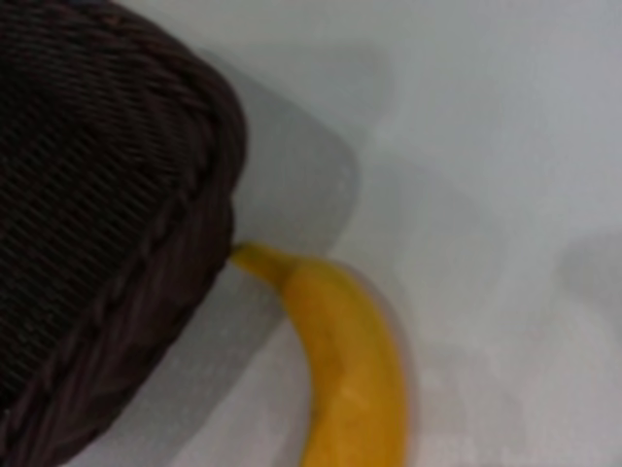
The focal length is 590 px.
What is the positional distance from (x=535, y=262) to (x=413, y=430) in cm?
8.8

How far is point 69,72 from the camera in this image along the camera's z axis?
26.0 centimetres

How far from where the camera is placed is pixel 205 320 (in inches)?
10.54

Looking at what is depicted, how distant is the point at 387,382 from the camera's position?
222 millimetres

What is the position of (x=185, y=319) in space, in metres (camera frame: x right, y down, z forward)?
(-0.057, 0.037, 0.254)

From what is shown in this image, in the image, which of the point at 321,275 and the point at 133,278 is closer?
the point at 133,278

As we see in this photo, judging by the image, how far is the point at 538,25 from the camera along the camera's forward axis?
0.293 m

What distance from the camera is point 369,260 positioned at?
26.6cm

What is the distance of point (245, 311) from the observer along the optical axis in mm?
267

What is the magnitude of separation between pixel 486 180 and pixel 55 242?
8.14 inches

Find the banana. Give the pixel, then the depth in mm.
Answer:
(349, 360), 222 mm

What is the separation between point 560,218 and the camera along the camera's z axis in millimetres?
260

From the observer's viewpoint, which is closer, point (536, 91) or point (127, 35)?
point (127, 35)

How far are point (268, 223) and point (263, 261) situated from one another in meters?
0.023

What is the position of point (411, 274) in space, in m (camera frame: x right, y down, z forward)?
(0.042, 0.018, 0.261)

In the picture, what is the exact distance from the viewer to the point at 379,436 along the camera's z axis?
0.213 meters

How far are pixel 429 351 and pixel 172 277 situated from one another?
0.404 ft
